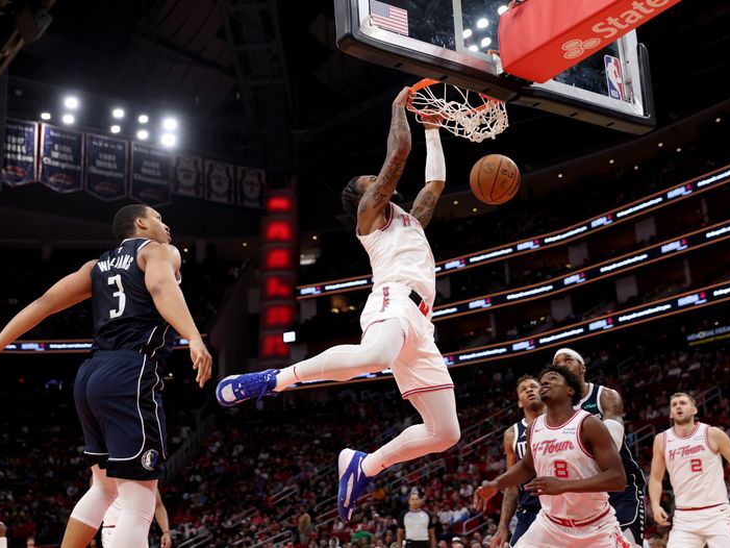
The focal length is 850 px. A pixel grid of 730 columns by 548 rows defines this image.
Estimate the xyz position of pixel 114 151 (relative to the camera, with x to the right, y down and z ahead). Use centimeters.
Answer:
(-924, -450, 3138)

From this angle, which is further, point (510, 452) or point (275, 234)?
point (275, 234)

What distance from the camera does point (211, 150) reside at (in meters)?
36.6

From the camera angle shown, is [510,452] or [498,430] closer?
[510,452]

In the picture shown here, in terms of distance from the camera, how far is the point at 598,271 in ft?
102

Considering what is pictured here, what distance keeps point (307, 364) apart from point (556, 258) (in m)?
31.7

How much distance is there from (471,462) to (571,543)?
19.8 meters

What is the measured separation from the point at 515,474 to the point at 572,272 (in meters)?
27.6

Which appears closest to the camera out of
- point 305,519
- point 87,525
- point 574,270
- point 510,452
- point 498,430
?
point 87,525

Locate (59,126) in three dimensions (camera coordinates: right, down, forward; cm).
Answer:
(-1087, -525, 3036)

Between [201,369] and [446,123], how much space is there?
4364 mm

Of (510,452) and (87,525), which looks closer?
(87,525)

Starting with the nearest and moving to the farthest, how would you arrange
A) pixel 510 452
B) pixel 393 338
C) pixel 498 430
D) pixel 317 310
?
pixel 393 338 → pixel 510 452 → pixel 498 430 → pixel 317 310

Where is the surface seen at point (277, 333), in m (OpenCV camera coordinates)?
(-3.52, 2.41, 34.29)

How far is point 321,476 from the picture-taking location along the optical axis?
1104 inches

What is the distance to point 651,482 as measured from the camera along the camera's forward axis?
8.40m

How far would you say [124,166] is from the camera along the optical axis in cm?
3149

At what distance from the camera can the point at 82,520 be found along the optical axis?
4.33 meters

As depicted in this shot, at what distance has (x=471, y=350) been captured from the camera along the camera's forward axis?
33274mm

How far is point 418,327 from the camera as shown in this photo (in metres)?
5.75

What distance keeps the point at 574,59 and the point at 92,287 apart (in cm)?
447

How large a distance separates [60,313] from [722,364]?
86.7 ft

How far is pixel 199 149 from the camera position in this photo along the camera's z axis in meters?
35.0
